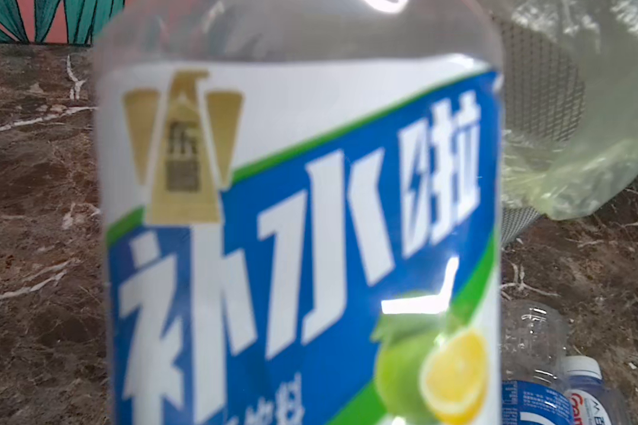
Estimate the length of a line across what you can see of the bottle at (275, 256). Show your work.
Physical span ≈ 5.7 cm
Opposite edges: (104, 256), (497, 256)
Apparent span = 497 - 104 = 393 px
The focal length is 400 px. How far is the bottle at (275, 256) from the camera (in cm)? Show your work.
Distance from the camera = focal length × physical span / apparent span = 400 × 5.7 / 393 = 5.8 cm
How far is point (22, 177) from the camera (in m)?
0.358
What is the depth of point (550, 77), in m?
0.149
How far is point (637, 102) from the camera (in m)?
0.158
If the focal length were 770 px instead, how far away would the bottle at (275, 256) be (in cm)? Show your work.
Distance from the camera = focal length × physical span / apparent span = 770 × 5.7 / 393 = 11.2 cm
